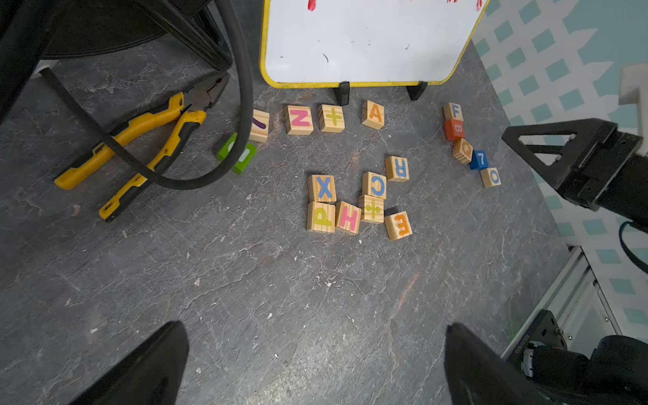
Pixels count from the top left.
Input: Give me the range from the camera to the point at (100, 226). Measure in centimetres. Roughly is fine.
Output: 21 cm
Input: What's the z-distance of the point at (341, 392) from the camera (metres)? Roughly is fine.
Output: 0.28 m
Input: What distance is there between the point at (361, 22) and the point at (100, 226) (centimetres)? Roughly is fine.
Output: 32 cm
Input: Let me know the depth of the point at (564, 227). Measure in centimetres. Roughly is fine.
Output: 60 cm
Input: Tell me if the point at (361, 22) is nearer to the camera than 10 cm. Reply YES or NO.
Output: NO
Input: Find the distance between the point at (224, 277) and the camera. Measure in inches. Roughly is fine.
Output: 10 in
